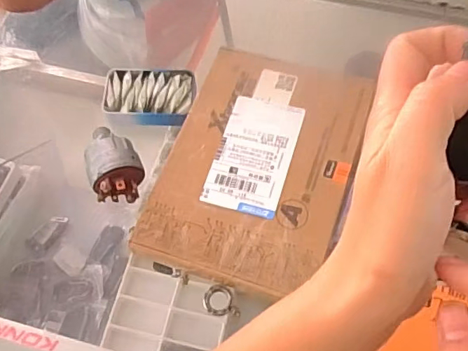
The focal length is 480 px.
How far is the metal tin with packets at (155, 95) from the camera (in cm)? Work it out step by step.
Endpoints: (103, 94), (195, 97)
Actual span ≈ 10.4 cm
Span in the image = sqrt((195 - 103)^2 + (97 - 94)^2) = 92 px
Distance from the camera = focal length * actual span / span in the image = 480 * 10.4 / 92 = 54.3 cm
